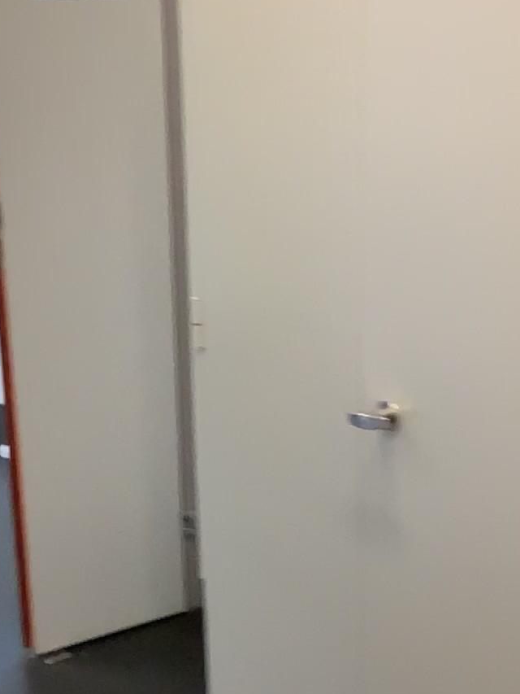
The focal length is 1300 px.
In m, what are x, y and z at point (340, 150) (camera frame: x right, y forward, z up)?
(0.10, 1.70, 0.26)

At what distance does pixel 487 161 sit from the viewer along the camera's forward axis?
4.78 feet

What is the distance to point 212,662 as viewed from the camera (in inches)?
91.7

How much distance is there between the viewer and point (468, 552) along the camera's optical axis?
63.2 inches

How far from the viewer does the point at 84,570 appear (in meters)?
2.99

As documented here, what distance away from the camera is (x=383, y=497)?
1749mm

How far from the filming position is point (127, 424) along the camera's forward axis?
300 cm

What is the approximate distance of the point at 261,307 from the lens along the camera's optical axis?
196 cm

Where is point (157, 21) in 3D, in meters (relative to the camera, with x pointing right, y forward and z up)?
(-0.22, 2.76, 0.68)

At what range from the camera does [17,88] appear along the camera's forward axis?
2627 millimetres

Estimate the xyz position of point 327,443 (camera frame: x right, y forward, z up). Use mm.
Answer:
(97, 1842, -136)

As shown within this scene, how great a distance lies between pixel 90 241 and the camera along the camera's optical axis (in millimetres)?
2824
